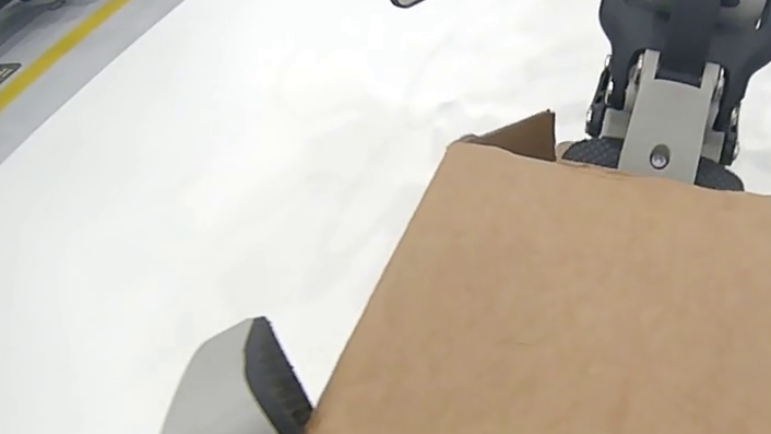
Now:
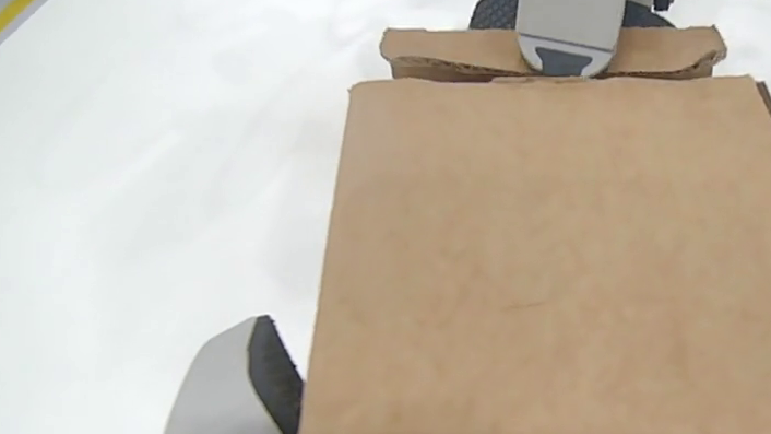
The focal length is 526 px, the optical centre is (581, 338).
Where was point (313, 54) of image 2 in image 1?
[352, 134]
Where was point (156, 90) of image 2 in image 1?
[206, 167]
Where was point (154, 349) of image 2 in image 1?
hidden
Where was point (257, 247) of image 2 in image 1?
[302, 319]
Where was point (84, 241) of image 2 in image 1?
[139, 311]
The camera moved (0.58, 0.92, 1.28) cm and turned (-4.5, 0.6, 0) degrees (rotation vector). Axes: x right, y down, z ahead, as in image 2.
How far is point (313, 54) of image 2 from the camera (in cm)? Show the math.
Same point in image 1: (352, 134)
Lens distortion: too large to triangulate
Depth by eye ≈ 23.0 cm
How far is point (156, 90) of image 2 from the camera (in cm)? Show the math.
Same point in image 1: (206, 167)
Lens distortion: too large to triangulate
Depth by eye ≈ 21.6 cm
